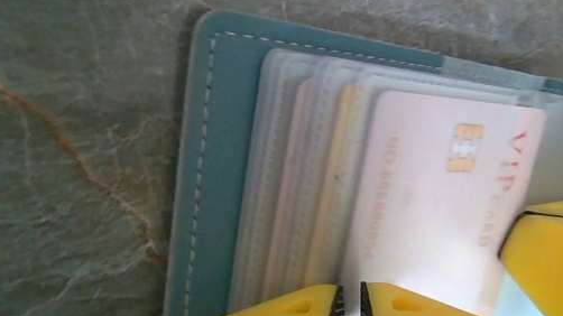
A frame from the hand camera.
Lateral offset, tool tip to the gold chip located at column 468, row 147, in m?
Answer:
right: 0.027 meters
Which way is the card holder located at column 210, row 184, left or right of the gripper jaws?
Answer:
left
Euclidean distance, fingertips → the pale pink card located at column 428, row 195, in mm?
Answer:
29 millimeters
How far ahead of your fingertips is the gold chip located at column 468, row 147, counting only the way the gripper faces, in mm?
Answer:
21 millimeters
